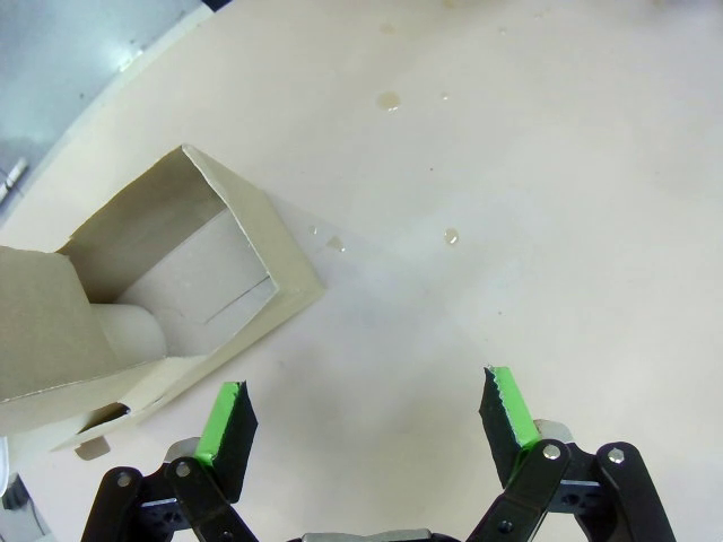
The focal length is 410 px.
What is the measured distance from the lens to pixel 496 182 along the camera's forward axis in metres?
0.235

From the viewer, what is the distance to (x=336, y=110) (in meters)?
0.252

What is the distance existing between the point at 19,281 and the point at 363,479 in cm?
22.0

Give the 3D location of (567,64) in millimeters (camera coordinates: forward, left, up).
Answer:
(231, -142, 146)

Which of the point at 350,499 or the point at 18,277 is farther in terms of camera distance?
the point at 350,499

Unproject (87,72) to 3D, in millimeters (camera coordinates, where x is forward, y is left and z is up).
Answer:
(1403, 1247, 931)

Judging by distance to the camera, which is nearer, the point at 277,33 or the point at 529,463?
the point at 529,463

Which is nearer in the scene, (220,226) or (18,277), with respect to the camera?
(18,277)

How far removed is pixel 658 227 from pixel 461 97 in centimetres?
15.5

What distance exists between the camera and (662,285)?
0.214m

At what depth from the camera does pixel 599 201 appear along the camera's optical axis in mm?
224

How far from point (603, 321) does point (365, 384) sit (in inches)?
5.98

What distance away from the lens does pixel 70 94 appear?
1.415 meters

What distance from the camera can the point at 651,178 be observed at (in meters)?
0.219

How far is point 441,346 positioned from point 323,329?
0.071 meters

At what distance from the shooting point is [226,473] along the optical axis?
10.5cm

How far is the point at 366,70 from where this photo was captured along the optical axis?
25.1cm
